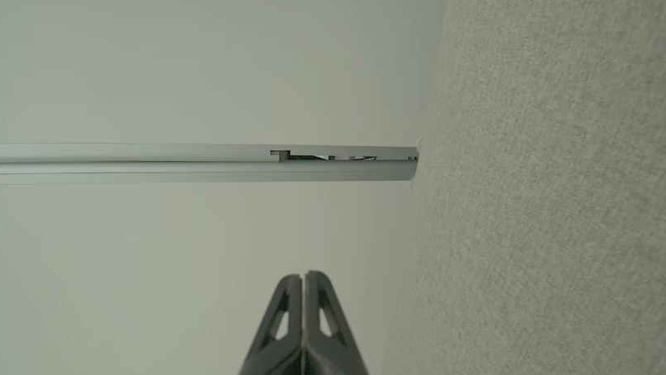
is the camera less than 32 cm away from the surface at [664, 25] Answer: Yep
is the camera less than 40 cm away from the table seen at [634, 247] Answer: Yep
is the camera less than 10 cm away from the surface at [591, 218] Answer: Nope
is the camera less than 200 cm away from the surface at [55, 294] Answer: Yep
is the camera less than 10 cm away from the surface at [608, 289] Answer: Nope
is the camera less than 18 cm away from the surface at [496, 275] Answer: Nope
